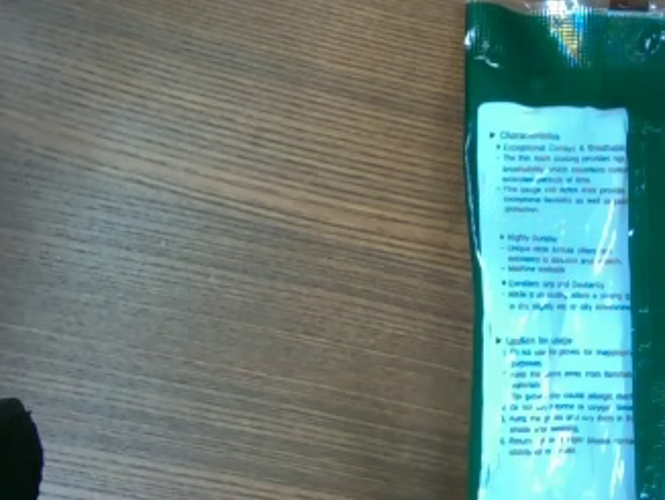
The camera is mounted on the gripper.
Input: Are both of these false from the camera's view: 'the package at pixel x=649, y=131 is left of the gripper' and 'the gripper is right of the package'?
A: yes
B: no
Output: A
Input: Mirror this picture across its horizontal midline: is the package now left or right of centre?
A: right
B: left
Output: A
